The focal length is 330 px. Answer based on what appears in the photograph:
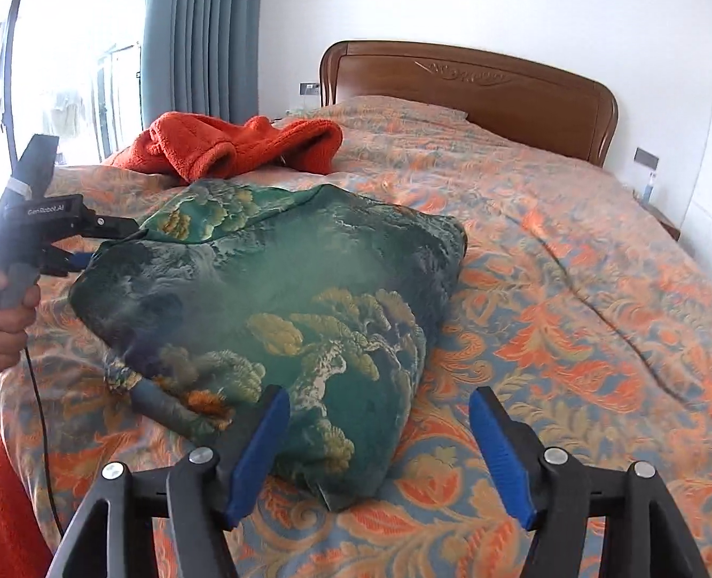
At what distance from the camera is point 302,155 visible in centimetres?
69.9

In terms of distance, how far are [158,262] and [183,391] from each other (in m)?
0.098

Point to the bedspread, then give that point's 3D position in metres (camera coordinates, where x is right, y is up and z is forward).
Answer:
[598, 317], at (0.304, -0.033, 0.332)

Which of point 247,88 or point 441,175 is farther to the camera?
point 247,88

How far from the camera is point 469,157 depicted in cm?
94.3

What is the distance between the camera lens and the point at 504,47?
1.317 metres

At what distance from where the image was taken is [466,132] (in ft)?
4.181

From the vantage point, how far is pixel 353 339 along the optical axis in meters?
0.208

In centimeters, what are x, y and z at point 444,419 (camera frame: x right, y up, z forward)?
(6.7, -10.0, 23.1)

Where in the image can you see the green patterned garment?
(288, 317)

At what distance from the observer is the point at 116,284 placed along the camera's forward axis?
0.629ft

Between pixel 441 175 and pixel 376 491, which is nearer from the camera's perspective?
pixel 376 491

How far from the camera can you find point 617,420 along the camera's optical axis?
0.210m

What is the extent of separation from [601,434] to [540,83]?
5.875ft

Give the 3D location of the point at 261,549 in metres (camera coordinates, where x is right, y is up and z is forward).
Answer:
(-0.061, -0.157, 0.147)

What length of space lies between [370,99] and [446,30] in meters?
0.698

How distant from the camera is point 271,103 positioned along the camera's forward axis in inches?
80.76

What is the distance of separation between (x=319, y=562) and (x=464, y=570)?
0.087 metres

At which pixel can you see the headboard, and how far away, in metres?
(491, 87), 1.381 metres

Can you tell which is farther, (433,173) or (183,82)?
(183,82)
